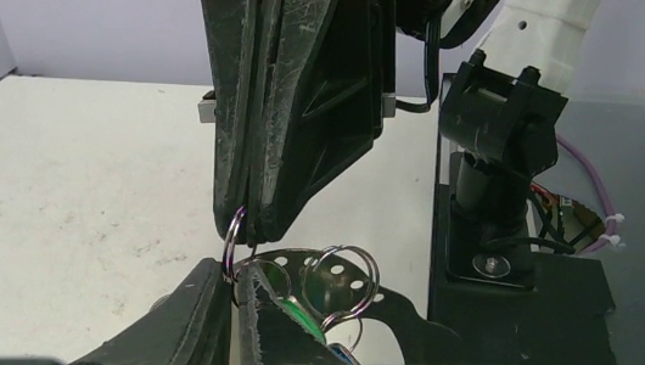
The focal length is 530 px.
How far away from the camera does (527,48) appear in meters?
0.423

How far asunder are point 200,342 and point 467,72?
40.2cm

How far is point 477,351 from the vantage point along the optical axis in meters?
0.406

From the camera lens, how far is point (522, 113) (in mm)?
422

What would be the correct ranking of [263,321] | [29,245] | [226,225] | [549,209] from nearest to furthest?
[263,321]
[226,225]
[29,245]
[549,209]

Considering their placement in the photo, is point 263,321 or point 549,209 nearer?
point 263,321

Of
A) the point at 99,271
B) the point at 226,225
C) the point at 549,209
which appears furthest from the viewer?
the point at 549,209

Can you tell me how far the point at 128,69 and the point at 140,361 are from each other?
0.871 m

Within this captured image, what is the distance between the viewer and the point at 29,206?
0.547 meters

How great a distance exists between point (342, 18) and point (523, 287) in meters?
0.348

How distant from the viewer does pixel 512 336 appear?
0.417 m

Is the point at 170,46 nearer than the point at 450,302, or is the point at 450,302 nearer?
the point at 450,302

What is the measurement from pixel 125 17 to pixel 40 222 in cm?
41.3

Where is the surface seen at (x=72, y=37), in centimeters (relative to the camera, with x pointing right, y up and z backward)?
(-41.9, 24.5, -84.4)

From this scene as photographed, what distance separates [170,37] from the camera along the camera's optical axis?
811 mm

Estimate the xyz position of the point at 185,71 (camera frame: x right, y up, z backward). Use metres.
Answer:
(-0.223, 0.180, -0.840)

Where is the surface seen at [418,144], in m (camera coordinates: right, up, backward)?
(0.110, 0.045, -0.650)

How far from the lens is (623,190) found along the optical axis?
57.2 cm

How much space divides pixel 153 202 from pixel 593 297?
1.372ft

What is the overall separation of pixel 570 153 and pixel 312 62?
55.0cm

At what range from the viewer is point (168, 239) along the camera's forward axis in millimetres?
506

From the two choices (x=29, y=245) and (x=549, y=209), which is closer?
(x=29, y=245)

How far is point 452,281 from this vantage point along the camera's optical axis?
463mm
